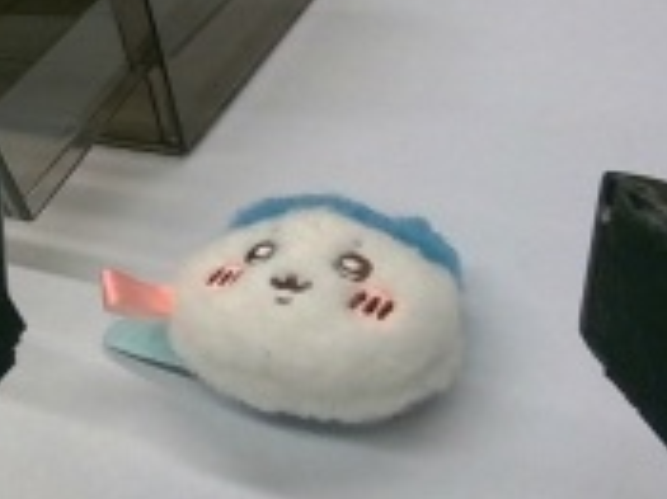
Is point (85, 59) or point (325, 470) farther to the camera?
point (85, 59)

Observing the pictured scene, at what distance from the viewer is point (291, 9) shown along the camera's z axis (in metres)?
0.324

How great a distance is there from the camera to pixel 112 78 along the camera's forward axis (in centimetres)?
22.6

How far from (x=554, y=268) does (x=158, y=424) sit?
0.339 ft

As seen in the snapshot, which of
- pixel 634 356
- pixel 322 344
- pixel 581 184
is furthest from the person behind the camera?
pixel 581 184

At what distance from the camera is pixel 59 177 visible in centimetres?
20.6

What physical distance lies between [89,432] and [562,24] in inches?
8.61

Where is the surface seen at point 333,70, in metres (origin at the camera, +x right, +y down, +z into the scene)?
(-0.001, -0.065, 0.298)

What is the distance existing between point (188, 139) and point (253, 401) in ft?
0.378

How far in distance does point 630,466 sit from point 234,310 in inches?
3.25

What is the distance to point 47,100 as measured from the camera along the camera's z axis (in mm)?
201

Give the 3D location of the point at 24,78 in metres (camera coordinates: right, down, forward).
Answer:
(-0.076, -0.042, 0.192)

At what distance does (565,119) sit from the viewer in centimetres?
26.2

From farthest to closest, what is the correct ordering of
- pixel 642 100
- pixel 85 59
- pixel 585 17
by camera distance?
pixel 585 17
pixel 642 100
pixel 85 59

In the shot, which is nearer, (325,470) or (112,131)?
(325,470)

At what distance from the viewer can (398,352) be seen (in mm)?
166

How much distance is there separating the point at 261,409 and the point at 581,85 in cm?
16.1

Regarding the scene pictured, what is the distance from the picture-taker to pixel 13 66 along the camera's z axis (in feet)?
0.861

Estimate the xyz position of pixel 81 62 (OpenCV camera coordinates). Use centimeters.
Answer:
(-6.8, -5.0, 21.4)

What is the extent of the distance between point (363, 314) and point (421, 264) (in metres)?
0.019

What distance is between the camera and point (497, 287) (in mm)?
212

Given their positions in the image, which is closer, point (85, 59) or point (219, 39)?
point (85, 59)

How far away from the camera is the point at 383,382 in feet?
0.543
